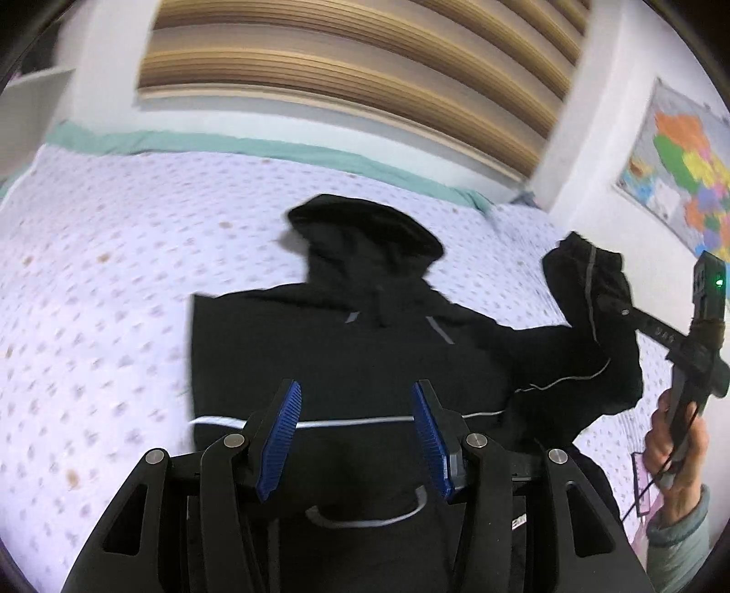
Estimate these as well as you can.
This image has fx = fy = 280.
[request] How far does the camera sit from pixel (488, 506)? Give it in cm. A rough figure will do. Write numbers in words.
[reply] Five centimetres.
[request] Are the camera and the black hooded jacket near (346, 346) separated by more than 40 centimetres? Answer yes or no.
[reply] No.
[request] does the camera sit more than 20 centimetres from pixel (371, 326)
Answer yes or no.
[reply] Yes.
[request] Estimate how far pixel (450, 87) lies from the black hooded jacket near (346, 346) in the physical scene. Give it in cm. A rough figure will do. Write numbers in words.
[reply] Eighty-one centimetres.
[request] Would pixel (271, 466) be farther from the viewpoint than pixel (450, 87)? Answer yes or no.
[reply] No.
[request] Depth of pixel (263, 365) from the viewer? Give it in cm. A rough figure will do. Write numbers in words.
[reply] Twenty-seven centimetres.
